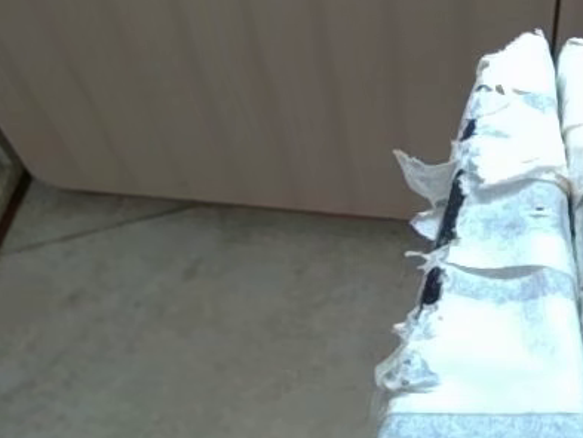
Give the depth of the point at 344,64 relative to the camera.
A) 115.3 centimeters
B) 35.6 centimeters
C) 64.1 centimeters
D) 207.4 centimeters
C) 64.1 centimeters
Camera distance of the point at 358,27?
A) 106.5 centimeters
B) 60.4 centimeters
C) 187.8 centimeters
B) 60.4 centimeters
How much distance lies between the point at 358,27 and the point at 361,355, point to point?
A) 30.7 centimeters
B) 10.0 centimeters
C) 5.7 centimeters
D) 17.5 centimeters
A) 30.7 centimeters
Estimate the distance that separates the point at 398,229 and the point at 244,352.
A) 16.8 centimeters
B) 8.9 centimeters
A) 16.8 centimeters
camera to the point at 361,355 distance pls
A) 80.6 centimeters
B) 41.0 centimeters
A) 80.6 centimeters
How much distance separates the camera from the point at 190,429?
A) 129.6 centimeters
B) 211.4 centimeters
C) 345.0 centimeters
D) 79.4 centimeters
D) 79.4 centimeters
